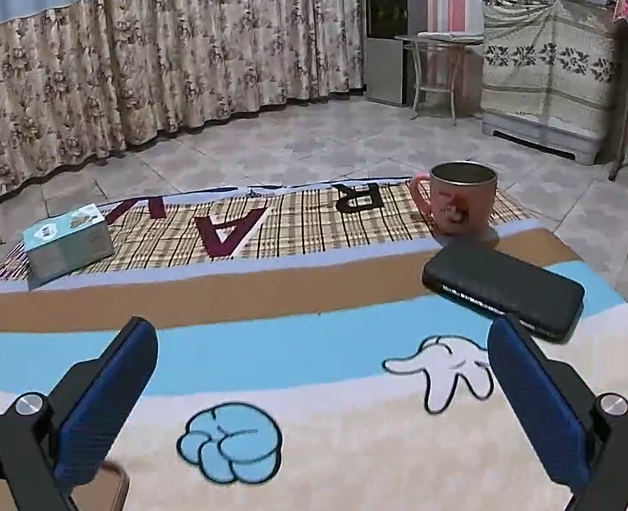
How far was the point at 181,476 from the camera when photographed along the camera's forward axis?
22.7cm

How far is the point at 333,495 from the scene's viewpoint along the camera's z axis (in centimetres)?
21.7

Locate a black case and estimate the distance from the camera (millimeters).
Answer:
[504, 292], 340 millimeters

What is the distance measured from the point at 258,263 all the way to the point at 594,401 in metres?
0.382

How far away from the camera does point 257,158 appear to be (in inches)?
79.75

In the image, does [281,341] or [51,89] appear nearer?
[281,341]

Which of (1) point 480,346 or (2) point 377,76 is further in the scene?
(2) point 377,76

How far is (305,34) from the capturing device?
260.8cm

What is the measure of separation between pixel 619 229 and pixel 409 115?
1.662 m

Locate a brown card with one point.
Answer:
[98,502]

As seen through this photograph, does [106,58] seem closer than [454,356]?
No

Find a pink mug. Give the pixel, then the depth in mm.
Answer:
(461, 200), 412 mm

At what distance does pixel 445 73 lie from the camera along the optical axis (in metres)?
2.491

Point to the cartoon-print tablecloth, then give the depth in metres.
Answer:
[321, 446], 0.248 metres

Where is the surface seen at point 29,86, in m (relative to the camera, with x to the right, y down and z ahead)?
(-1.570, -0.862, 1.662)

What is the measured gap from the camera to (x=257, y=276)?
0.411 meters

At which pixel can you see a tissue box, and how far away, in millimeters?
[69, 243], 410 millimeters

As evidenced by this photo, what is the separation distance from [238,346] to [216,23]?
8.150ft

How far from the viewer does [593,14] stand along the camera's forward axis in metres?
1.369

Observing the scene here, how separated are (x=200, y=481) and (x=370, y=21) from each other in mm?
3129

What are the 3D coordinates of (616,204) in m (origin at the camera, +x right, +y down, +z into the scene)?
(1.350, -0.183, 1.430)

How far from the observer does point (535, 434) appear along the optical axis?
7.9 cm
